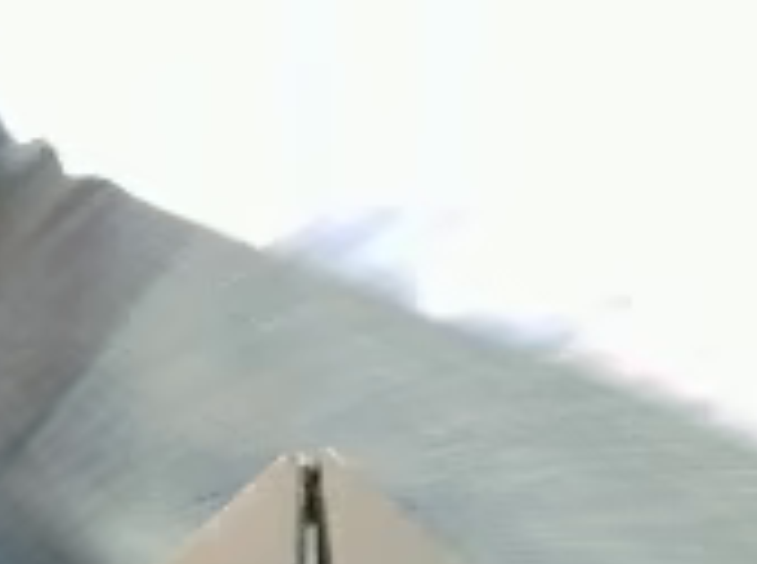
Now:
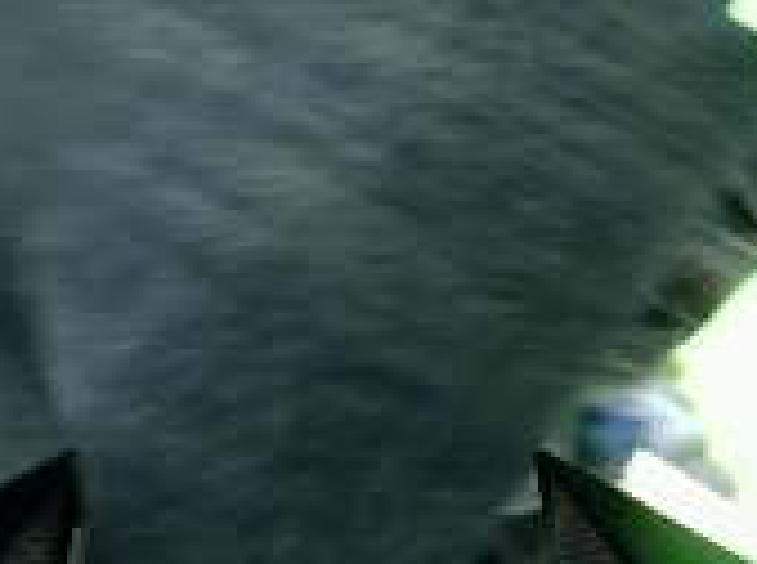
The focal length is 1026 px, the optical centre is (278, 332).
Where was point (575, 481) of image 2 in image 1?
on the gripper
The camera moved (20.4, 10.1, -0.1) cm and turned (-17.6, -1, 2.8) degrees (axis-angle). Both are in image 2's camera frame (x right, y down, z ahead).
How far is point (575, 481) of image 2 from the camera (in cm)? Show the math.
Same point in image 1: it moves with the camera, so can't triangulate
Estimated depth: about 14.3 cm
